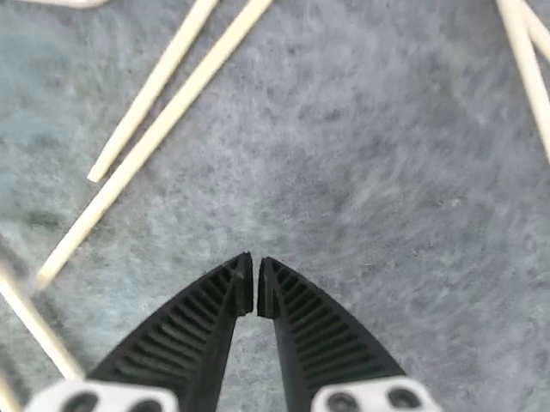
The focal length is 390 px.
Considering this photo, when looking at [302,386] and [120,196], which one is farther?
[120,196]

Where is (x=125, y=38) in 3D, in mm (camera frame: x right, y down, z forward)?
(-53, -59, 141)

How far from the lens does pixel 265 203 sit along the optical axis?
150 mm

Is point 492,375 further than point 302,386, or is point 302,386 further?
point 492,375

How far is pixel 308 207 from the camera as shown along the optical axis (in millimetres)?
150

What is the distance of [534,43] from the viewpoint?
142 mm

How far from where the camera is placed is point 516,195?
15.0 centimetres

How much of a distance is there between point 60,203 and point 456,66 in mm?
156

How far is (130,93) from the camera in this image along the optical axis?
0.144 m

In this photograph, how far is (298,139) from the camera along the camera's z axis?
0.482 feet

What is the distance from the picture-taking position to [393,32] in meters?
0.142

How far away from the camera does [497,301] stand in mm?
155

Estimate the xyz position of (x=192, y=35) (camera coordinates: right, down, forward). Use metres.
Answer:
(-0.028, -0.059, 0.139)

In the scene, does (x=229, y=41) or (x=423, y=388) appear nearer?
(x=423, y=388)

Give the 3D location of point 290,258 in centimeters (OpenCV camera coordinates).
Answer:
(0.8, 2.2, 15.2)

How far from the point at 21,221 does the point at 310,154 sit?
4.43 inches

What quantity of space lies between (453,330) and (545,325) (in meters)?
0.038

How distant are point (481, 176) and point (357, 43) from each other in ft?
0.225

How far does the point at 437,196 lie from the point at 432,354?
0.064 m

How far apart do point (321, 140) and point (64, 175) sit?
0.098m

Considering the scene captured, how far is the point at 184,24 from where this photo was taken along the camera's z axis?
5.44 inches
